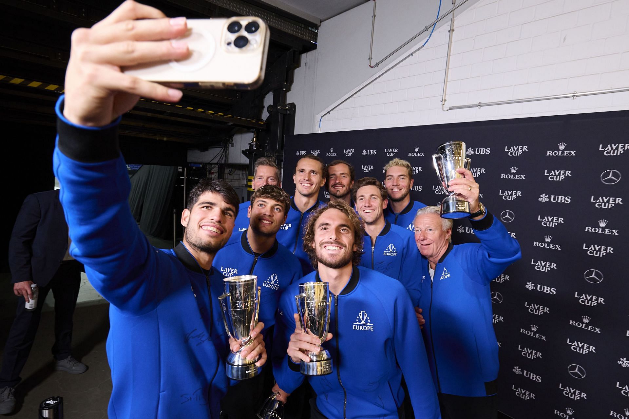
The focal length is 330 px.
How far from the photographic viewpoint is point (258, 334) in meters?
1.35

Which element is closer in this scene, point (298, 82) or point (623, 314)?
point (623, 314)

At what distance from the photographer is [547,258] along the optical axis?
9.30ft

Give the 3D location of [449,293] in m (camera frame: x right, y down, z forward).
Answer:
(0.84, 0.52, 2.04)

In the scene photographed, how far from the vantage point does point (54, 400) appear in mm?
1046

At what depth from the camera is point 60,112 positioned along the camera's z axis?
1.74 ft

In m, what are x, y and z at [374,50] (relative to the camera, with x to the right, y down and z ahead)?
(0.84, -2.24, 4.59)

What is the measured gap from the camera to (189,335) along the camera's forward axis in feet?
3.91

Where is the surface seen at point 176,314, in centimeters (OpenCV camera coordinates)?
(-49, 37, 116)

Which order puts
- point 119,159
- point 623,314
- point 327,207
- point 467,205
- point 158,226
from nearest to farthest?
point 119,159, point 467,205, point 327,207, point 623,314, point 158,226

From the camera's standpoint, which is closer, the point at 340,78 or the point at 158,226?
the point at 340,78

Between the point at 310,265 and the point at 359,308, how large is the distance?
114 centimetres

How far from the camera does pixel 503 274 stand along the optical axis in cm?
307

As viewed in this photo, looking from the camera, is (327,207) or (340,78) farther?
(340,78)

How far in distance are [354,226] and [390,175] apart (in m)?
1.47

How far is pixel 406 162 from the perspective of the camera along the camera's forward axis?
3.15 meters

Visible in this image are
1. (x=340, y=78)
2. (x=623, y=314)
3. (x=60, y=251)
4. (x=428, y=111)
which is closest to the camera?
(x=623, y=314)

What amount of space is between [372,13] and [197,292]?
4691 mm

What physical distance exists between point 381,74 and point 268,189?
3.04 meters

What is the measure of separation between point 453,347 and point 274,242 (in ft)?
4.32

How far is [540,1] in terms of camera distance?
2994 mm

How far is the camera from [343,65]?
5043mm

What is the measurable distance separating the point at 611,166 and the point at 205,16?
4816 mm
